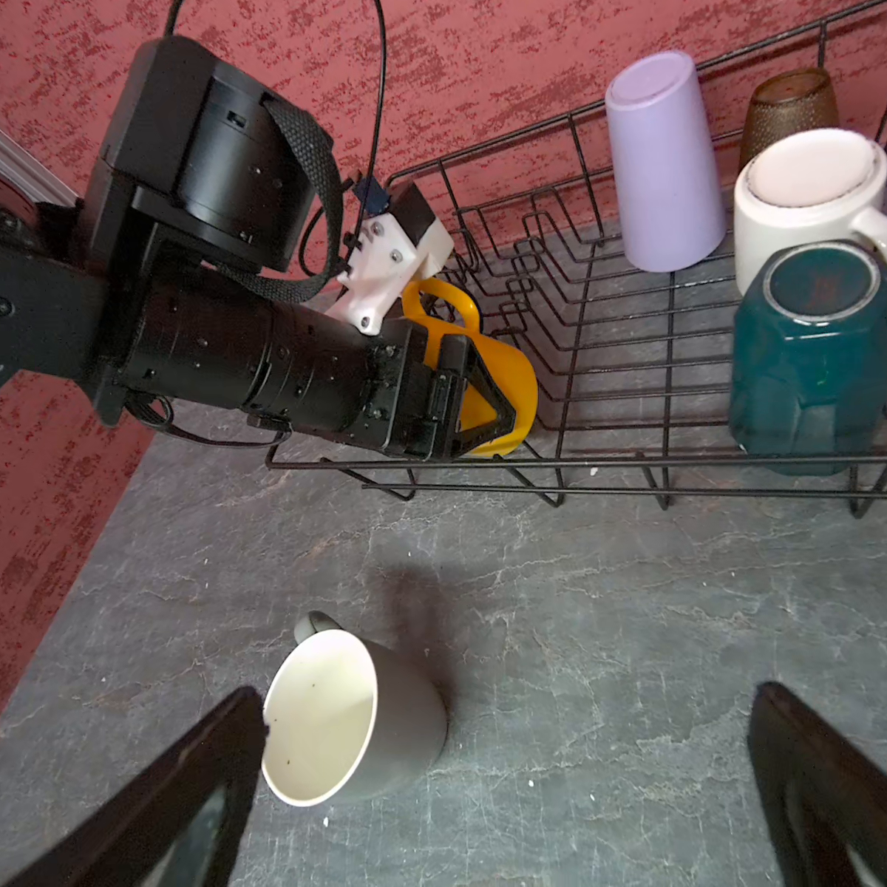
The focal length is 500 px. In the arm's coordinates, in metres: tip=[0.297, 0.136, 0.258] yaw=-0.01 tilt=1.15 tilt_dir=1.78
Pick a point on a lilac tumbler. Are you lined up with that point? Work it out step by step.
Lilac tumbler: pixel (662, 160)
Where the gripper would land if lowered vertically: (690, 781)
Error right in the picture: about 0.077 m (as if seen from straight overhead; perspective puts the point's pixel left of the landing spot)
Error up in the picture: about 0.342 m
Picture right, in the arm's axes = (cos(yaw), sin(yaw)) = (cos(-0.01), sin(-0.01)) = (1.000, -0.010)
Picture up, in the arm's axes = (-sin(yaw), cos(yaw)) = (0.010, 1.000)
Move = error right * picture right + error up * picture up = 0.077 * (1.000, -0.010) + 0.342 * (0.010, 1.000) = (0.080, 0.341) m
New position = tip + move = (0.297, 0.136) + (0.080, 0.341) = (0.377, 0.477) m
Length of the move = sqrt(0.080^2 + 0.341^2) = 0.350 m
Lined up (within 0.02 m)? 0.350 >= 0.02, so no
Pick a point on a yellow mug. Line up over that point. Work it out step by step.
Yellow mug: pixel (508, 369)
Where the gripper would land if lowered vertically: (690, 781)
Error right in the picture: about -0.054 m
Error up in the picture: about 0.214 m
Picture right, in the arm's axes = (cos(yaw), sin(yaw)) = (cos(-0.01), sin(-0.01)) = (1.000, -0.010)
Picture up, in the arm's axes = (-sin(yaw), cos(yaw)) = (0.010, 1.000)
Move = error right * picture right + error up * picture up = -0.054 * (1.000, -0.010) + 0.214 * (0.010, 1.000) = (-0.052, 0.215) m
New position = tip + move = (0.297, 0.136) + (-0.052, 0.215) = (0.245, 0.351) m
Length of the move = sqrt((-0.052)^2 + 0.215^2) = 0.221 m
Already lined up (within 0.02 m)? 0.221 >= 0.02, so no
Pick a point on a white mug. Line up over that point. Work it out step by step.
White mug: pixel (804, 201)
Where the gripper would land if lowered vertically: (690, 781)
Error right in the picture: about 0.142 m
Error up in the picture: about 0.264 m
Picture right, in the arm's axes = (cos(yaw), sin(yaw)) = (cos(-0.01), sin(-0.01)) = (1.000, -0.010)
Picture up, in the arm's axes = (-sin(yaw), cos(yaw)) = (0.010, 1.000)
Move = error right * picture right + error up * picture up = 0.142 * (1.000, -0.010) + 0.264 * (0.010, 1.000) = (0.145, 0.263) m
New position = tip + move = (0.297, 0.136) + (0.145, 0.263) = (0.442, 0.399) m
Length of the move = sqrt(0.145^2 + 0.263^2) = 0.300 m
Already lined up (within 0.02 m)? 0.300 >= 0.02, so no
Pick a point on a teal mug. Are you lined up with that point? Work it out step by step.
Teal mug: pixel (811, 352)
Where the gripper would land if lowered vertically: (690, 781)
Error right in the picture: about 0.106 m
Error up in the picture: about 0.146 m
Picture right, in the arm's axes = (cos(yaw), sin(yaw)) = (cos(-0.01), sin(-0.01)) = (1.000, -0.010)
Picture up, in the arm's axes = (-sin(yaw), cos(yaw)) = (0.010, 1.000)
Move = error right * picture right + error up * picture up = 0.106 * (1.000, -0.010) + 0.146 * (0.010, 1.000) = (0.107, 0.145) m
New position = tip + move = (0.297, 0.136) + (0.107, 0.145) = (0.404, 0.281) m
Length of the move = sqrt(0.107^2 + 0.145^2) = 0.180 m
Lined up (within 0.02 m)? 0.180 >= 0.02, so no
